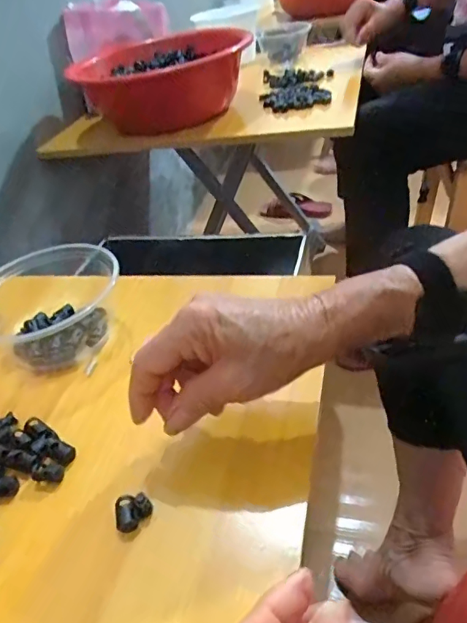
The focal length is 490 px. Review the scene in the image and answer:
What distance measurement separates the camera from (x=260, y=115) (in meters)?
0.924

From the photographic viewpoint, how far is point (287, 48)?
114.5cm

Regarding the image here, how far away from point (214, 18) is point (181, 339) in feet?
3.702

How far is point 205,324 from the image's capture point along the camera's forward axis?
0.285m

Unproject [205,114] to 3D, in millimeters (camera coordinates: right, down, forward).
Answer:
(-54, -371, 917)

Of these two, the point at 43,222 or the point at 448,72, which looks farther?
the point at 43,222

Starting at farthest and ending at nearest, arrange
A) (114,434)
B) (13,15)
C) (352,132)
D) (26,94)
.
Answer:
(26,94), (13,15), (352,132), (114,434)

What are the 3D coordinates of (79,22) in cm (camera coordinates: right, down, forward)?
(-31.0, -58.4, 98.5)

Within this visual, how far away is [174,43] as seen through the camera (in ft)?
3.213

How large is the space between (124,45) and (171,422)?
98.5 centimetres

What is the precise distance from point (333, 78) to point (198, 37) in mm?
283

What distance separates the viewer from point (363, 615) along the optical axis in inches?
27.59

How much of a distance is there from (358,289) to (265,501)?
0.461ft

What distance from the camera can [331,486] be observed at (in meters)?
0.848

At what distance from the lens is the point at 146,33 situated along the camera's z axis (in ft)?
3.316

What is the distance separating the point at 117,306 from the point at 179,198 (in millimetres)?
1174

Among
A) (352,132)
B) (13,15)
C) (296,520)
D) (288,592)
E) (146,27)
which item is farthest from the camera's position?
(13,15)

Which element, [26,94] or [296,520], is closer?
[296,520]

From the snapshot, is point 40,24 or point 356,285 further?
point 40,24

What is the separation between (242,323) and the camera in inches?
11.29

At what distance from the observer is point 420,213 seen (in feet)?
3.870

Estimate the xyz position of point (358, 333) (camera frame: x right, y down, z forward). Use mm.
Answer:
(76, 13, 296)

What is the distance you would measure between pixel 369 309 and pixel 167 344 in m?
0.123
